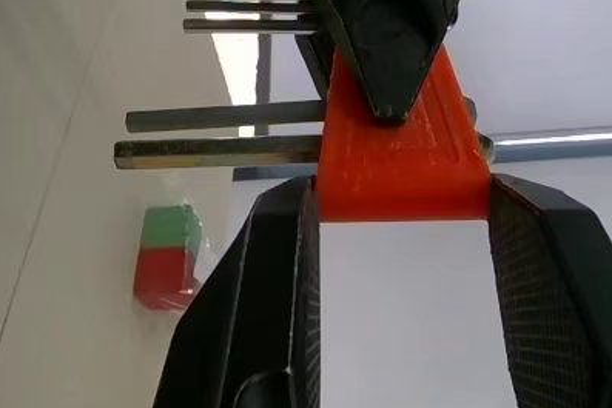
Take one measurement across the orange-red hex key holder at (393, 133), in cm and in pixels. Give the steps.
Actual size ≈ 2.6 cm
Opposite edges: (322, 134), (476, 132)
Size in pixels = √((476 − 322)² + (134 − 132)²) = 154 px
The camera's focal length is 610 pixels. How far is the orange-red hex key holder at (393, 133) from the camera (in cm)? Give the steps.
Distance from the camera = focal length × actual size ÷ size in pixels = 610 × 2.6 ÷ 154 = 10.3 cm
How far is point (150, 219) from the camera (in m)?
0.478
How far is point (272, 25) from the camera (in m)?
0.124
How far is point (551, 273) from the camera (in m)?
0.070
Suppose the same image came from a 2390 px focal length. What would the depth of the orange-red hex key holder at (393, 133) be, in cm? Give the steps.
Distance from the camera = focal length × actual size ÷ size in pixels = 2390 × 2.6 ÷ 154 = 40.4 cm
